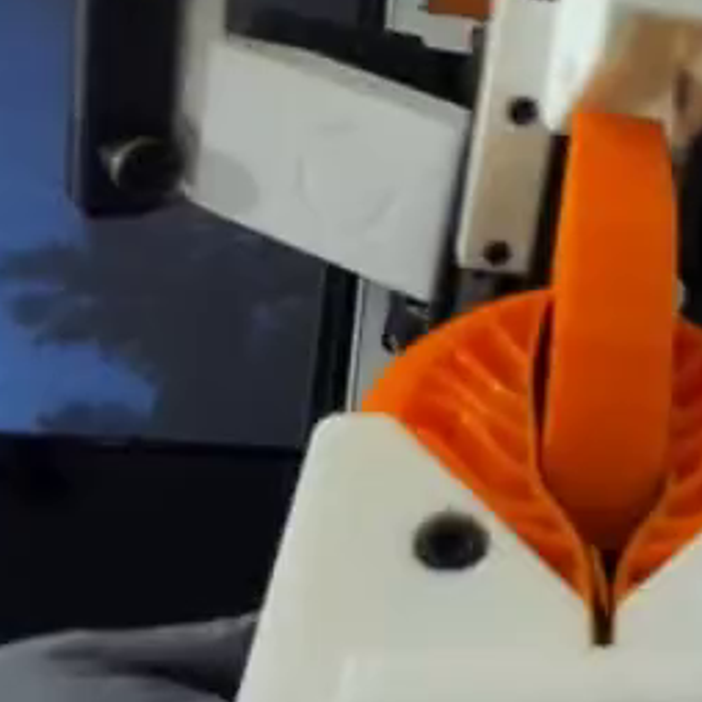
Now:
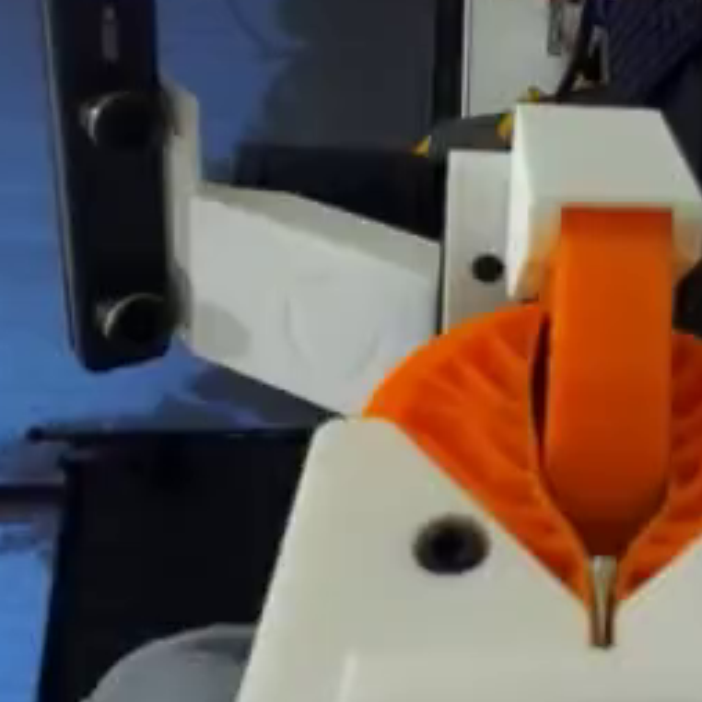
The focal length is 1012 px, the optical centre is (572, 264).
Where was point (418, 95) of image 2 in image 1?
hidden
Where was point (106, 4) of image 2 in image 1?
out of view
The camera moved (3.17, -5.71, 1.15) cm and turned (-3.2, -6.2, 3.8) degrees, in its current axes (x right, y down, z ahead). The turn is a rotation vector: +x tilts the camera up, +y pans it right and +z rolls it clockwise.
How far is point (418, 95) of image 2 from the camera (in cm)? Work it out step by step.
In image 1: hidden, so can't triangulate
Depth ≈ 225.3 cm
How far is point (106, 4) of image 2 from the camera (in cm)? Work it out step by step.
In image 1: out of view, so can't triangulate
Depth ≈ 28.1 cm
